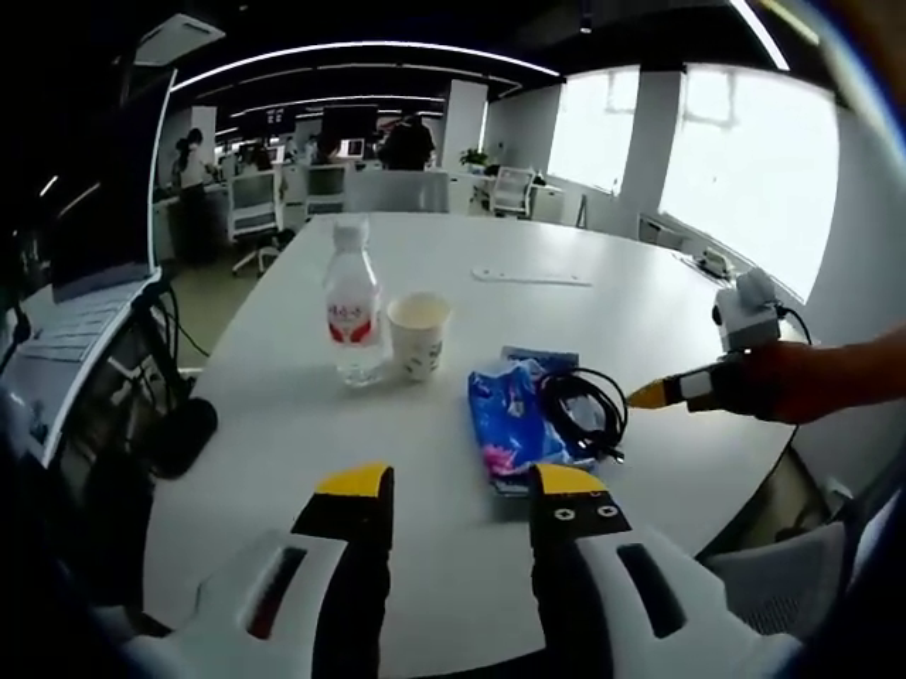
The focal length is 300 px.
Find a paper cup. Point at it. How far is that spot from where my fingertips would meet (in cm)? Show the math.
Where the fingertips would meet: pixel (456, 452), depth: about 12.4 cm
Paper cup: pixel (416, 317), depth: about 32.3 cm
Ahead = object depth - fingertip depth = 32.3 - 12.4 = 19.9 cm
Right of the fingertips: about -4.6 cm
Down from the fingertips: about -7.2 cm
Total distance = sqrt(ahead^2 + right^2 + down^2) = sqrt(19.9^2 + (-4.6)^2 + (-7.2)^2) = 21.7 cm
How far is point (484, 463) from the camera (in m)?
0.23
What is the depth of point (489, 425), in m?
0.27
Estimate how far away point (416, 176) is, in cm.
104.9
